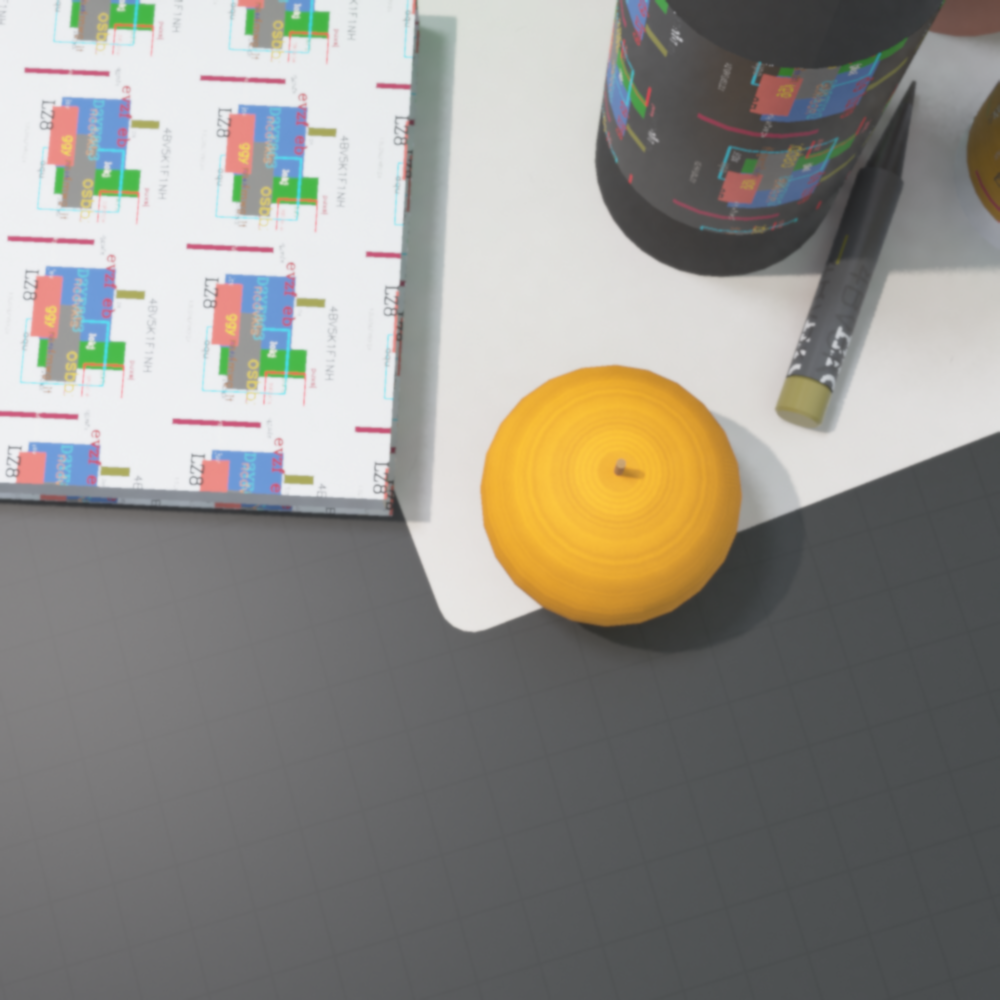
**Question:** How wide does the hand have to open to take the marker (centimeters)? Return JSON.
**Answer:** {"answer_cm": 1.4}

**Question:** I want to know how far the marker is from the camera. I need it in centimeters. Return JSON.
**Answer:** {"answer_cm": 51.5}

**Question:** Longest visible extent of the marker (centimeters)? Return JSON.
**Answer:** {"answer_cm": 11.6}

